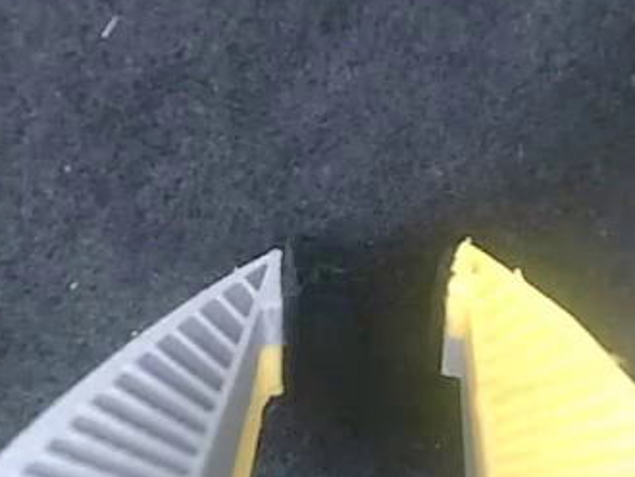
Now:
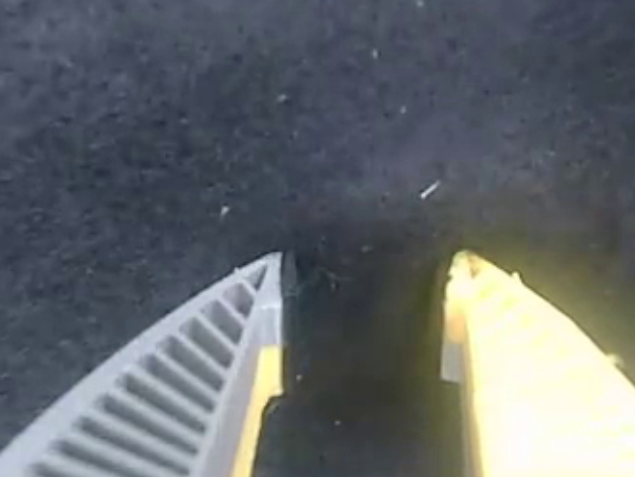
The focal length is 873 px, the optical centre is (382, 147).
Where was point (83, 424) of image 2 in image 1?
on the gripper
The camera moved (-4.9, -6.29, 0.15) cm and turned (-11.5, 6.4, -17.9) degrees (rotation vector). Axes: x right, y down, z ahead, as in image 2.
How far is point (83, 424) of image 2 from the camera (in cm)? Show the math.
Same point in image 1: it moves with the camera, so can't triangulate
Estimated depth ≈ 8.9 cm
